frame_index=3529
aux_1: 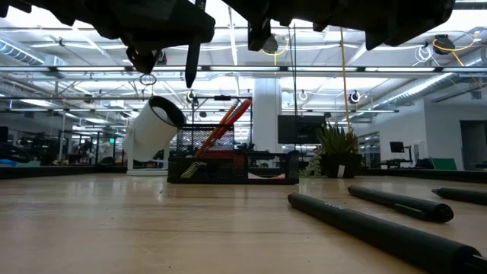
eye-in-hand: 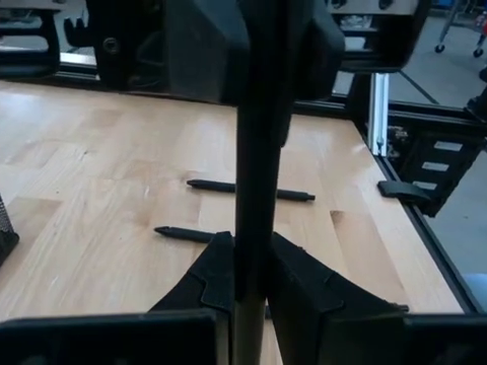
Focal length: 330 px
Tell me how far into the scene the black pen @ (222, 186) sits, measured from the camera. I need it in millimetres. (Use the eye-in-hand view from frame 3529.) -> Estimated at 367 millimetres.
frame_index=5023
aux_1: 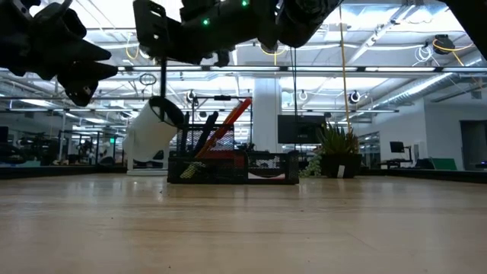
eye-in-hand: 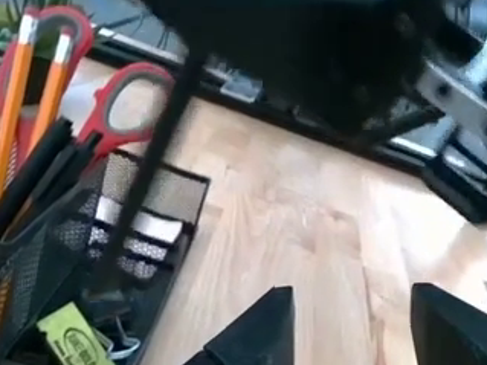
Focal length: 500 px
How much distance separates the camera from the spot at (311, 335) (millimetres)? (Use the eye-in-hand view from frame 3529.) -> I'd estimate 64 millimetres.
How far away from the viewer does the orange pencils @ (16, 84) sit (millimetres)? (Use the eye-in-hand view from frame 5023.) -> Around 250 millimetres.
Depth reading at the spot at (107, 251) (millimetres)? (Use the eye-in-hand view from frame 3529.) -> 277 millimetres.
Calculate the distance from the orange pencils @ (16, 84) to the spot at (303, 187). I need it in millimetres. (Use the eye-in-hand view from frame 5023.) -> ~362 millimetres
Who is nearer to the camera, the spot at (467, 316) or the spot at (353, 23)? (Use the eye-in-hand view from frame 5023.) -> The spot at (467, 316) is closest.
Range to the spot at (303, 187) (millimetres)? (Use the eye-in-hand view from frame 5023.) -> Maybe 563 millimetres.
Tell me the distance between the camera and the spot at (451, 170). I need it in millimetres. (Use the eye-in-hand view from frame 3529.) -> 613 millimetres, roughly.
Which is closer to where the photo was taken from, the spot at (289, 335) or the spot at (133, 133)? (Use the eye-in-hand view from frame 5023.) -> The spot at (289, 335) is closer.
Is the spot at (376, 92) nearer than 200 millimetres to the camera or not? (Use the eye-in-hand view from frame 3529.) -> No.
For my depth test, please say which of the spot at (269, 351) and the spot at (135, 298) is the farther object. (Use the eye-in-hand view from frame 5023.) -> The spot at (135, 298) lies farther out.
